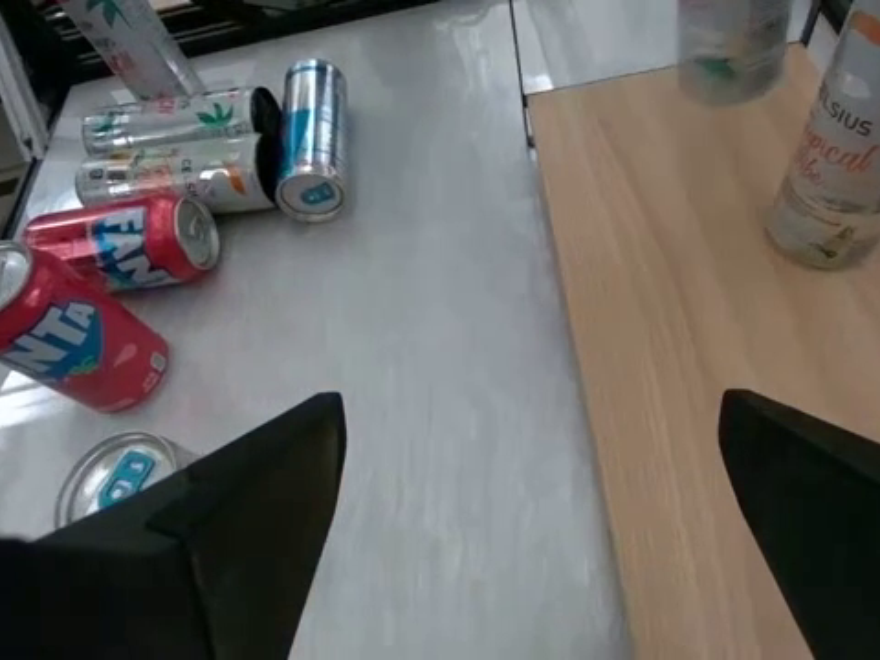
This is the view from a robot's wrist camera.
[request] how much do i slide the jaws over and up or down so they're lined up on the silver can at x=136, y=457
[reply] 15.2 cm to the left / 7.9 cm down
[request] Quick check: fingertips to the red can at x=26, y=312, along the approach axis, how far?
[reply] About 20.4 cm
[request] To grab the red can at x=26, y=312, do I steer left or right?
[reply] Left
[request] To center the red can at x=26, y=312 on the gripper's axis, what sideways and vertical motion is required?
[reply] 25.5 cm to the left / 4.7 cm down
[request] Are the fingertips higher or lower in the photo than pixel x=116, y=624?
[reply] Higher
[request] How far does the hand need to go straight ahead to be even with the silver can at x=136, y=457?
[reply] About 11.3 cm
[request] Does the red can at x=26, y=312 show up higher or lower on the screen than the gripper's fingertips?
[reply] Higher
